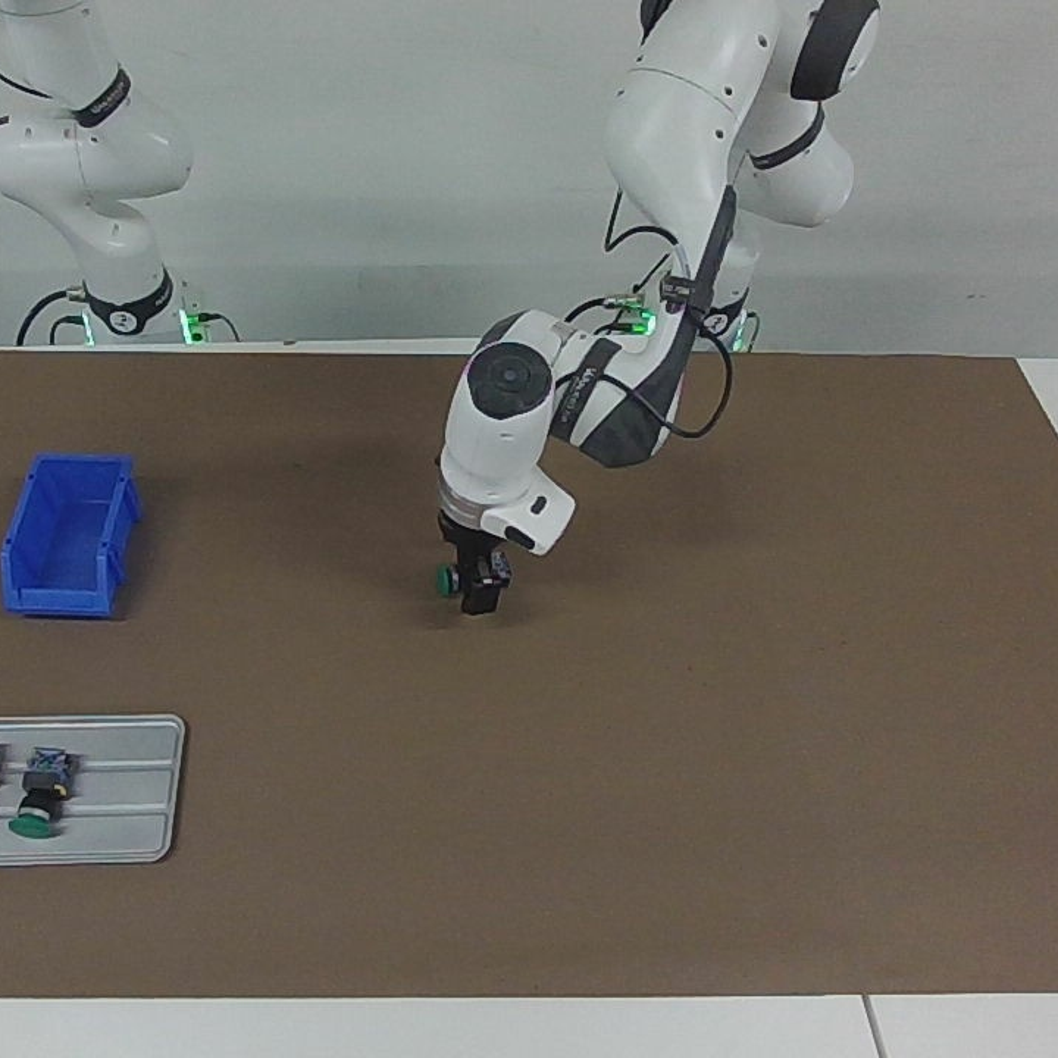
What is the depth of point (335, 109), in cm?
160.1
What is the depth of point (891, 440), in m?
1.171
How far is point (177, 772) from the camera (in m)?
0.895
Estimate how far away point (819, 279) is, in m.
1.950
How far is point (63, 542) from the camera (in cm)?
105.1
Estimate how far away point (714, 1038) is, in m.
0.771
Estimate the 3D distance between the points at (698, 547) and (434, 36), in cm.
99.4
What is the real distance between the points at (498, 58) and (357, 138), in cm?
28.3
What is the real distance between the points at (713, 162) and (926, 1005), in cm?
74.9
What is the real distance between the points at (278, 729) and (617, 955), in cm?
38.4
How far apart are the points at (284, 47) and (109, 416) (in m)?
0.754
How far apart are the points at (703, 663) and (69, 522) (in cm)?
74.1
